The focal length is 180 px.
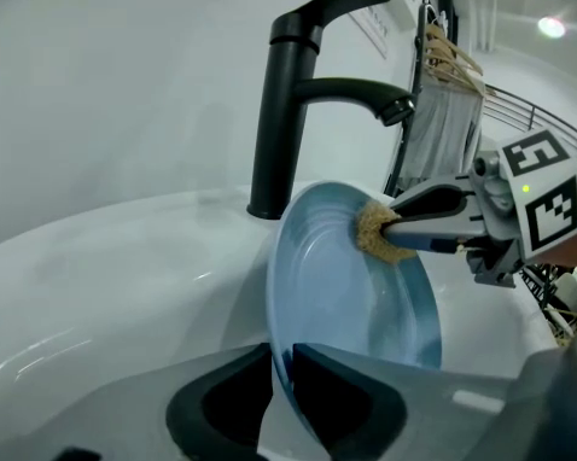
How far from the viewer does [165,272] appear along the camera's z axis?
0.10 metres

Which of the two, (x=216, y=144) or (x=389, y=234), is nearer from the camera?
(x=389, y=234)

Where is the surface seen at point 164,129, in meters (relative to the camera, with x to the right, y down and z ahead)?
(-0.134, -0.116, 0.169)

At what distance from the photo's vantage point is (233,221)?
170mm

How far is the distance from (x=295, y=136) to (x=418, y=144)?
3.043 feet

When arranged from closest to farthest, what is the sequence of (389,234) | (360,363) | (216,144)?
(360,363) → (389,234) → (216,144)

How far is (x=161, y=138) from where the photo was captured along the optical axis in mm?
170

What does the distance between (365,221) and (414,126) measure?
0.92 meters

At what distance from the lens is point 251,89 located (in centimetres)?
21.4

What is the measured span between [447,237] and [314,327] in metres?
0.14

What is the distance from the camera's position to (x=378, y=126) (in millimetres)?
445

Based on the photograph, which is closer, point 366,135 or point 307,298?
point 307,298

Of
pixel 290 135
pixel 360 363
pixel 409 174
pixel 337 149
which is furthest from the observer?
pixel 409 174

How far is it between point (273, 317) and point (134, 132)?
0.22 m

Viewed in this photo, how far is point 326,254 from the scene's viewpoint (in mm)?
152

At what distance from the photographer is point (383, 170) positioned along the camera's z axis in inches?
22.26

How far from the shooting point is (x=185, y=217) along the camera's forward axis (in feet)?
0.50

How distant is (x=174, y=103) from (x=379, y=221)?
253 millimetres

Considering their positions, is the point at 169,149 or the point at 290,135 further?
the point at 169,149

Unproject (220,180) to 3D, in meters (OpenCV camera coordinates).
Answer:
(-0.093, -0.070, 0.241)

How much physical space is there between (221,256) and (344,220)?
0.11 metres

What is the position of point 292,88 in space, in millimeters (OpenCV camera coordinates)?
(4, -115, 131)

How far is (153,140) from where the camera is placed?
0.17 metres
